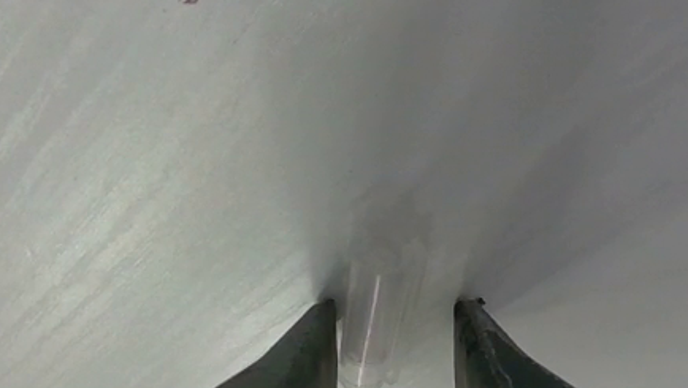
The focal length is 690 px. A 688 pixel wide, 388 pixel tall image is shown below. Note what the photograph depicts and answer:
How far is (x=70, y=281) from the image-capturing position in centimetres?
14.6

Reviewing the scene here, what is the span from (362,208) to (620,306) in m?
0.06

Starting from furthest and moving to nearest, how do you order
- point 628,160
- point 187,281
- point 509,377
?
point 187,281, point 628,160, point 509,377

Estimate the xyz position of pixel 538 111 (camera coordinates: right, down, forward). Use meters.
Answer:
(0.033, -0.014, 0.114)

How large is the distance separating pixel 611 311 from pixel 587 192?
0.120ft

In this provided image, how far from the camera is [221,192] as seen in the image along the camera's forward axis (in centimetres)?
12.8

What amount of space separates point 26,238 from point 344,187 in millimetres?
64

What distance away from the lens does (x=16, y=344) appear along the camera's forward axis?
160 mm

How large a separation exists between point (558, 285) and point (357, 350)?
4.8 cm

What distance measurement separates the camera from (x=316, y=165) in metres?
0.12

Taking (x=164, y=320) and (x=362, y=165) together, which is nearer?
(x=362, y=165)

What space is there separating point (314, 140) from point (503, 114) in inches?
1.28

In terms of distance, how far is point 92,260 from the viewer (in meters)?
0.14

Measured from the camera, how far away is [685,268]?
137 millimetres

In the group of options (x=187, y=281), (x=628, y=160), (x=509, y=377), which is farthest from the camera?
(x=187, y=281)

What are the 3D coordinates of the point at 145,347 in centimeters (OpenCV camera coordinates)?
(-4.5, 3.5, 15.9)

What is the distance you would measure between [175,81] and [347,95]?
0.03 m

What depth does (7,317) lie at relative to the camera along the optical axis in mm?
154

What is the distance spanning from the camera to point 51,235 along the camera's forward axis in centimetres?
13.7

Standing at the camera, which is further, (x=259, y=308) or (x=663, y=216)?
(x=259, y=308)

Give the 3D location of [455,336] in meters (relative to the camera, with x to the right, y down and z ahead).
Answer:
(0.024, 0.031, 0.145)

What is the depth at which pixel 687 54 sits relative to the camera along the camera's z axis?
0.347 ft

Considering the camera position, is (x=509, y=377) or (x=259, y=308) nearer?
(x=509, y=377)
